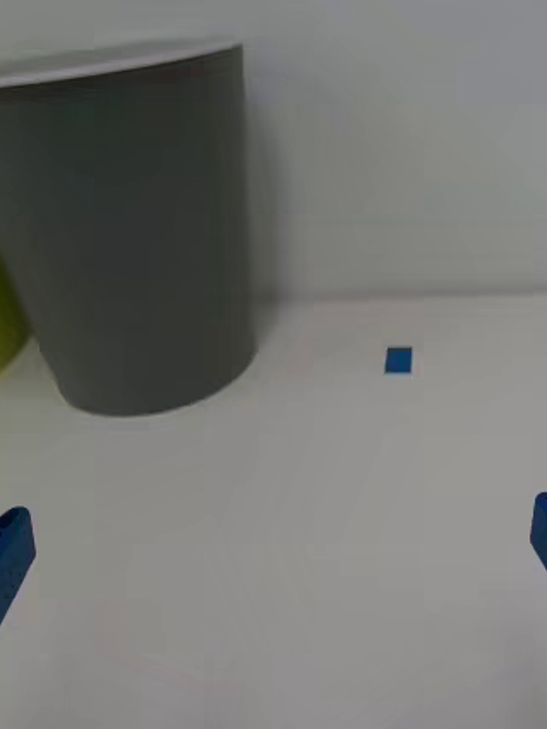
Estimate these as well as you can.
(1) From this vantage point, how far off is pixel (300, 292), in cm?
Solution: Pixel (300, 292) sits about 60.9 cm away.
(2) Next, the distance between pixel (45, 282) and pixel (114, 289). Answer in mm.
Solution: Roughly 45 mm in a straight line.
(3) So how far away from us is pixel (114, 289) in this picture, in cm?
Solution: Pixel (114, 289) sits about 41.9 cm away.
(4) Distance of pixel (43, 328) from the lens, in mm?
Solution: It's 457 mm away.
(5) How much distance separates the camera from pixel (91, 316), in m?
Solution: Approximately 0.431 m.
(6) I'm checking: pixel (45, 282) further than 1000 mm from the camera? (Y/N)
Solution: N.
